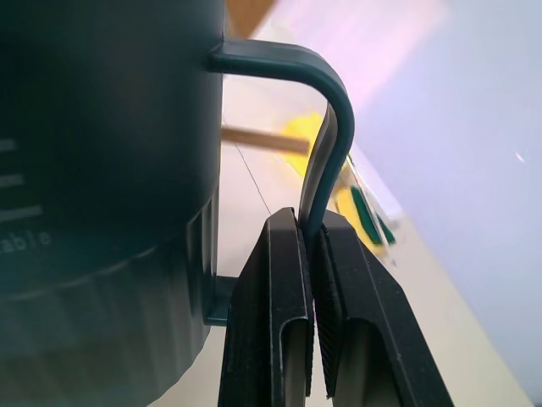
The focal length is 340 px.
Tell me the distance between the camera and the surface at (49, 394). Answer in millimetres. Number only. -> 80
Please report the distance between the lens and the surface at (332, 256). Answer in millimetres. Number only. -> 69
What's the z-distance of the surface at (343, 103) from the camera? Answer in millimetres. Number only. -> 62
